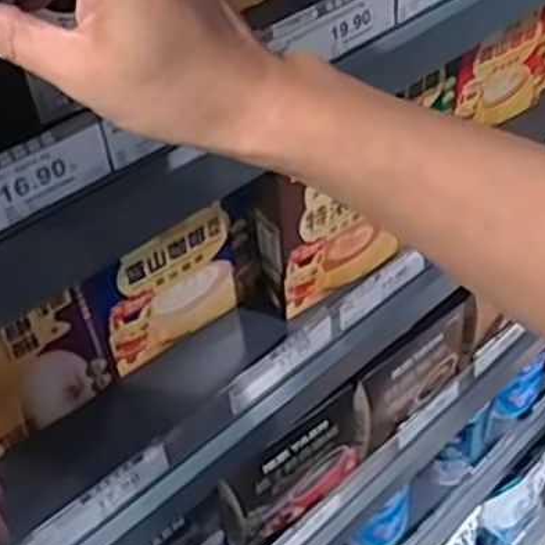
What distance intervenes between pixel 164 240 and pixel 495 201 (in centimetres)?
33.1

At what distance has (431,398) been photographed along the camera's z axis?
0.94 m

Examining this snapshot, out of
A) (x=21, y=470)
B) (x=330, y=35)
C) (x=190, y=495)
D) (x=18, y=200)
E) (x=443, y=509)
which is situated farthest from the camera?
(x=443, y=509)

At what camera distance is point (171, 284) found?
0.64 m

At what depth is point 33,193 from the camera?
0.40 m

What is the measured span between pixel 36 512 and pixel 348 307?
0.27m

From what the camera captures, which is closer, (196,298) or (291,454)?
(196,298)

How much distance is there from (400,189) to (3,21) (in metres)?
0.17

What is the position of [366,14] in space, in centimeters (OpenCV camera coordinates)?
(5.6, -15.4, 47.3)

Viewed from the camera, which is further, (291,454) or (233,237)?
(291,454)

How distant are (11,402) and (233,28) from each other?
15.03 inches

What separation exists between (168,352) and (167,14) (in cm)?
42.9

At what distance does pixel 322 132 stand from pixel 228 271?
36.2 cm

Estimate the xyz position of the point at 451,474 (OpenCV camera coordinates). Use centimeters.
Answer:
(25.7, 28.5, 119.6)

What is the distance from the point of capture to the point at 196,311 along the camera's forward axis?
27.06 inches

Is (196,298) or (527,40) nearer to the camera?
(196,298)

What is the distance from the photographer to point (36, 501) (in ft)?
2.11

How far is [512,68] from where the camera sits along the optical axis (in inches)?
30.76

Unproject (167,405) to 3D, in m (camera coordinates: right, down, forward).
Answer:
(-0.083, 0.105, 0.698)

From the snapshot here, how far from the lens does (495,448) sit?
1250 mm

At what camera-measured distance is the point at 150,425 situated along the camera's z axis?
691 mm

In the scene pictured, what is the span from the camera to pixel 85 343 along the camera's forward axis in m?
0.62

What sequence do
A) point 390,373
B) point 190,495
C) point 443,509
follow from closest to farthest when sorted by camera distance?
point 190,495
point 390,373
point 443,509
